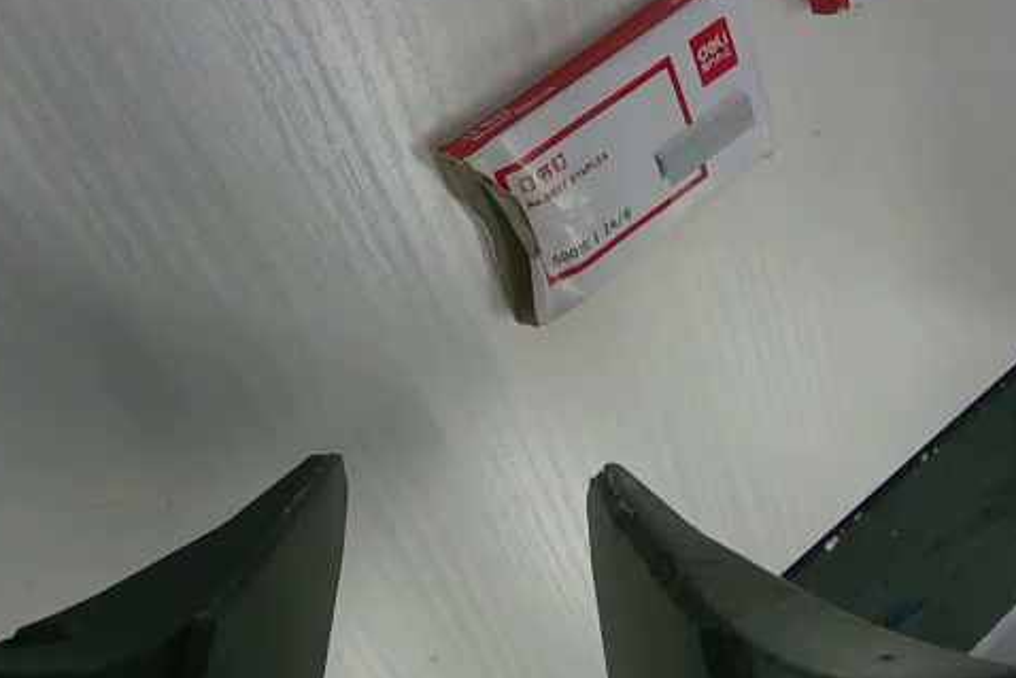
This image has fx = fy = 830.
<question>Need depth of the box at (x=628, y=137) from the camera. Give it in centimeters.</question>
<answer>15.7</answer>
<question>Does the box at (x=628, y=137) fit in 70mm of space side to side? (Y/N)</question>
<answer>Y</answer>
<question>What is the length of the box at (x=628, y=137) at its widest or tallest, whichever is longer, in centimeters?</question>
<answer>6.5</answer>
